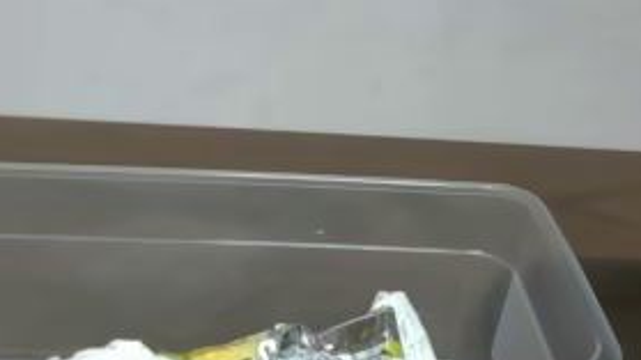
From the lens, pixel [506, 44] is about 58.7 cm away.
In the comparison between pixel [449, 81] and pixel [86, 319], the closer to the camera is pixel [86, 319].
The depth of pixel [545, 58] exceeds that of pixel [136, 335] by 23.5 cm.
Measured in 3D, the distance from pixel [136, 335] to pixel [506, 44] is 37.5 cm.
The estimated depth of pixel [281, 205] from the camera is 33.0 cm.
